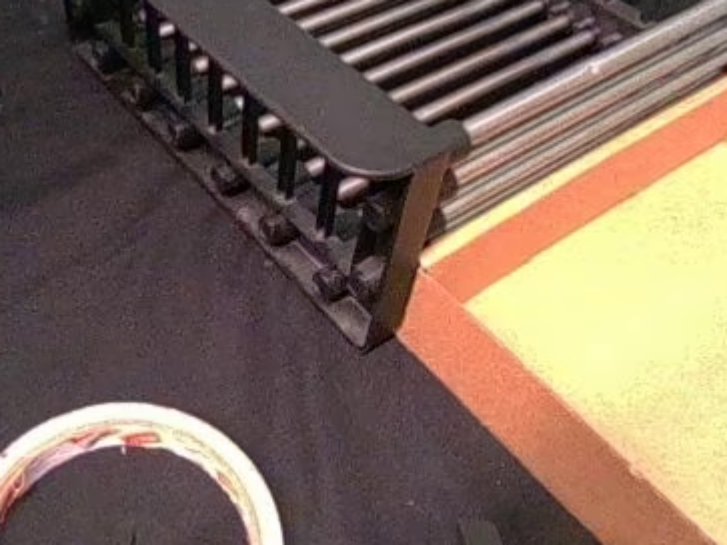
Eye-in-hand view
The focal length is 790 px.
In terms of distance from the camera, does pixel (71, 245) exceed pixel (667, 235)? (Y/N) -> N
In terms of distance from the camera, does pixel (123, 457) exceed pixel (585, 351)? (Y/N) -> N
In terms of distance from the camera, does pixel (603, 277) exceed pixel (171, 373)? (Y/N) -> Y
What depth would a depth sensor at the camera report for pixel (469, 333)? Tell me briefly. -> Its depth is about 249 mm.
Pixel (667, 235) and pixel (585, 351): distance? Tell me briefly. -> I'd say 75 mm.
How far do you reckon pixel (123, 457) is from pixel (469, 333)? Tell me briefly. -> Just about 113 mm.
